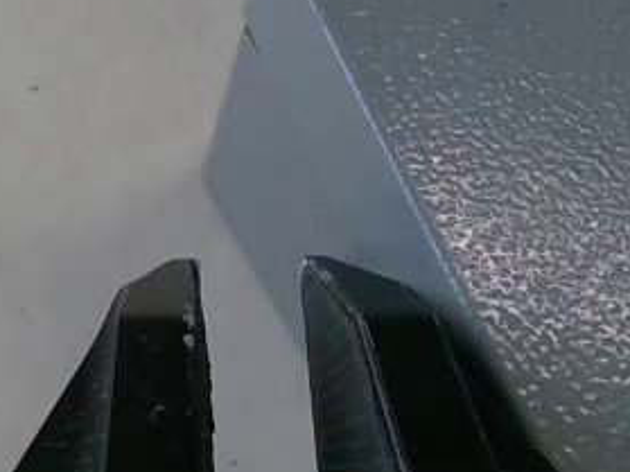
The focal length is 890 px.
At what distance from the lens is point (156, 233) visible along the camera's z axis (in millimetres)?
128

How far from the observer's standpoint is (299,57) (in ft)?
0.303

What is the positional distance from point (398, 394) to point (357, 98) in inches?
1.15

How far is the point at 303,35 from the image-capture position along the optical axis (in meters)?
0.091

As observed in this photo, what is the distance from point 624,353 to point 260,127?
1.80 inches

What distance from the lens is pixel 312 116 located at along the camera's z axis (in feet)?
0.310

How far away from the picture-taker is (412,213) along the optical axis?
0.085m

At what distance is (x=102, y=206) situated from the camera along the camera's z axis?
126 mm

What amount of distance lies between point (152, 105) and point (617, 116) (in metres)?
0.069

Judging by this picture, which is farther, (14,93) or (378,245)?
(14,93)

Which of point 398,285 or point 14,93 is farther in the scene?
point 14,93

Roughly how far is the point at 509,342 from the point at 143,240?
6.1 cm

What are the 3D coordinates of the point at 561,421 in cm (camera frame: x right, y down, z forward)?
(2.1, 1.6, 8.2)

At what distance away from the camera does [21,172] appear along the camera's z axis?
0.407 feet

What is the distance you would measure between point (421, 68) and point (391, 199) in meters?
0.013

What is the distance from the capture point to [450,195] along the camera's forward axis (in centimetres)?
8.6

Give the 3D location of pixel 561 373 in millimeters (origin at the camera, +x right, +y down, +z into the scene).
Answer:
(21, 12, 83)

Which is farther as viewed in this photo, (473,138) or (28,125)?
(28,125)

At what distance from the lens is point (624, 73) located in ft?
0.309

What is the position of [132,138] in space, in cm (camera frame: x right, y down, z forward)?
(-2.7, -1.4, 13.1)

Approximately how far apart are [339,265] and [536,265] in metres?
0.022
